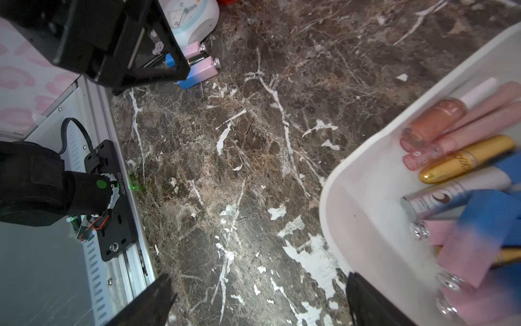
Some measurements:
How far left/right must the TCP travel to sit in line with the storage box near (x=352, y=197)?
1) 10.5cm to the right 2) 10.5cm to the left
1
Is the silver tube near (x=451, y=194) left or right of the robot hand?
1) right 2) left
1
Measure how far the gold tube near (x=464, y=159) sits above or below the gripper's centerline in the wrist view.
1.6cm up
How far the fingers are from the orange-pink bottle near (x=435, y=118)?
1) 19.7cm 2) 9.1cm
1
Give the lateral move that would center the gripper on the gold tube near (x=464, y=159).
1) 18.9cm to the right 2) 18.9cm to the left
1
